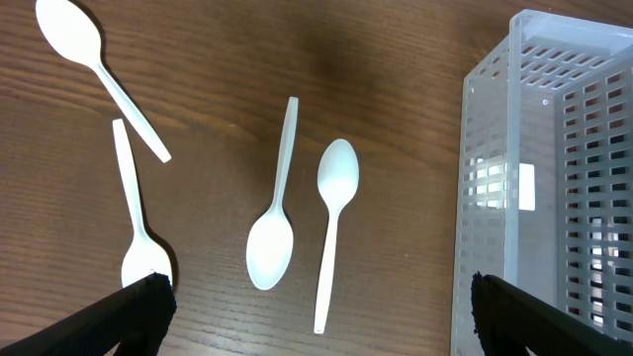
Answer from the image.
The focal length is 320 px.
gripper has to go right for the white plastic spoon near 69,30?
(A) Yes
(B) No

B

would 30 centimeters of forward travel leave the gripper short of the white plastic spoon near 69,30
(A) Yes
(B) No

B

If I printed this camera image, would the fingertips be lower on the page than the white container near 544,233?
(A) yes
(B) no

A

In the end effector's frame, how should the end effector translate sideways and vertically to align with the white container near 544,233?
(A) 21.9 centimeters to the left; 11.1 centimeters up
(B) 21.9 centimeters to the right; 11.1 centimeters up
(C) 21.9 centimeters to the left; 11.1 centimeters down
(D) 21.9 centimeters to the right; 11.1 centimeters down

D

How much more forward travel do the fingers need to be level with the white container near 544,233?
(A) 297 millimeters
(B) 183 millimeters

B

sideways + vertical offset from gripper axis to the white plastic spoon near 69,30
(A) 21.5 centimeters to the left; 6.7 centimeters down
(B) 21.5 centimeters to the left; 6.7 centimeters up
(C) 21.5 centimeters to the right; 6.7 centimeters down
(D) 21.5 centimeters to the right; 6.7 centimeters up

B

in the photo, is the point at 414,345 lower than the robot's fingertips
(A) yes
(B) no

A

